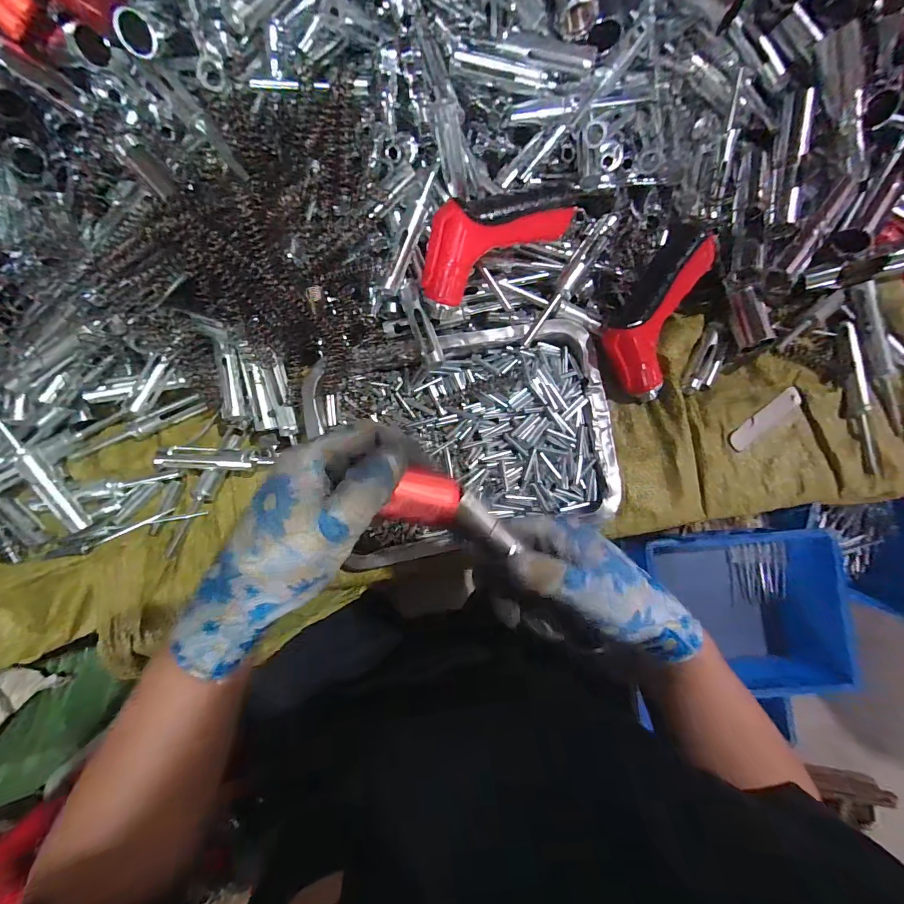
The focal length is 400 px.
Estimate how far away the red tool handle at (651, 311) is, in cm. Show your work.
Opposite edges: (697, 222), (624, 394)
True span ≈ 15.5 cm
Span in the image = √((697 - 624)² + (394 - 222)²) = 187 px
Depth = focal length × true span / span in the image = 400 × 15.5 / 187 = 33.2 cm
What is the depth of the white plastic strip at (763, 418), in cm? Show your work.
Opposite edges: (733, 449), (801, 396)
True span ≈ 8.1 cm
Span in the image = √((801 - 733)² + (449 - 396)²) = 86 px
Depth = focal length × true span / span in the image = 400 × 8.1 / 86 = 37.7 cm
